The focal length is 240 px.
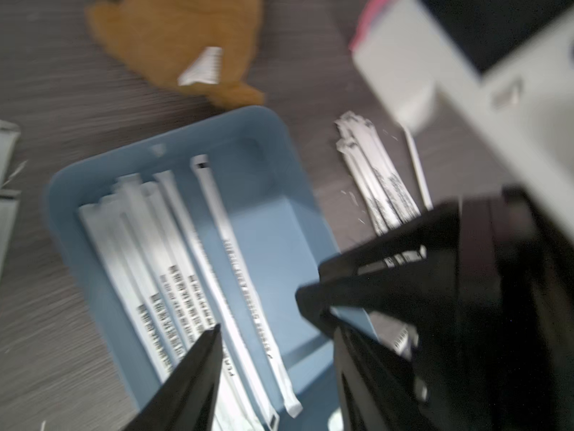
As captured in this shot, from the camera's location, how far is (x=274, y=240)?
0.243 metres

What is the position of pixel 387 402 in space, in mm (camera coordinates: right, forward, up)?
(25, 63, -43)

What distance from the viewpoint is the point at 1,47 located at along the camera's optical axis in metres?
0.171

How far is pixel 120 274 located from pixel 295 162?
6.56 inches

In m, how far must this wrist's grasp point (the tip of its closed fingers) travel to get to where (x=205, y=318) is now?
0.130

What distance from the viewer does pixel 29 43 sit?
0.178 meters

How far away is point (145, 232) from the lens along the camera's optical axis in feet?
0.627

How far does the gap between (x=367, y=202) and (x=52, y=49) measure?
0.330 metres

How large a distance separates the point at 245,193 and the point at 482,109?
0.197 meters

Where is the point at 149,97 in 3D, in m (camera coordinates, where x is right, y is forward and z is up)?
(-0.127, 0.212, 0.102)

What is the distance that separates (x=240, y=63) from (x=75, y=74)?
146 millimetres

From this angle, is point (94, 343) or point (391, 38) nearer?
point (391, 38)

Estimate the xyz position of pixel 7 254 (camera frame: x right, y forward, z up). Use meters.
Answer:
(-0.202, 0.162, -0.026)

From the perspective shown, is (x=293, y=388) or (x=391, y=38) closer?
(x=391, y=38)

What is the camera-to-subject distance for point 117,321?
165 millimetres

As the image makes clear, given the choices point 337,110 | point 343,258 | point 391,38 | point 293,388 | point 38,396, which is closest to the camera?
point 391,38

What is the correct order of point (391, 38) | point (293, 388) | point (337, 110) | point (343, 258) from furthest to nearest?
point (337, 110) → point (293, 388) → point (343, 258) → point (391, 38)

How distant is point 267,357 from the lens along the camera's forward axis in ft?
0.737

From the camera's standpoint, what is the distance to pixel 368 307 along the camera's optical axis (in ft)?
0.291

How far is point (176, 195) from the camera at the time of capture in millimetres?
207

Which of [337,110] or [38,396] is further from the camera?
[337,110]

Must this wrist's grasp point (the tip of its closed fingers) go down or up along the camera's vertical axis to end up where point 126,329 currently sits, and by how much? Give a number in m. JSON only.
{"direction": "down", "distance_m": 0.030}

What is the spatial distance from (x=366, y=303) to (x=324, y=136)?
0.232 metres

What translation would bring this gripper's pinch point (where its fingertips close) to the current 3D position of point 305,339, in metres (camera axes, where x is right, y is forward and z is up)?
(0.024, 0.148, -0.068)

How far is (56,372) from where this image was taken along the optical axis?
0.167 m

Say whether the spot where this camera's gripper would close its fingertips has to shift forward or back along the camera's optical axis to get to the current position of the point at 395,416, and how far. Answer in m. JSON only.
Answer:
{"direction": "back", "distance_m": 0.037}

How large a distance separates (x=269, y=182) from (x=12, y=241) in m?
0.206
